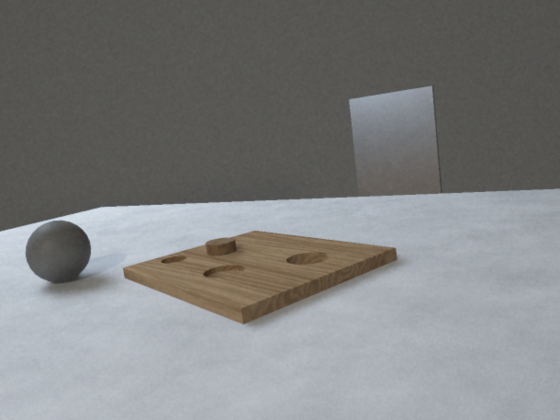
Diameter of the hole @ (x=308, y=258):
41 mm
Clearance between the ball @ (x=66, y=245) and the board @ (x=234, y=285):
45 mm
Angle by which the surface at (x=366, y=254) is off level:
2°
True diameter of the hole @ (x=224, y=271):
39 mm
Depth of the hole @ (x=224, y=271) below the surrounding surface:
5 mm
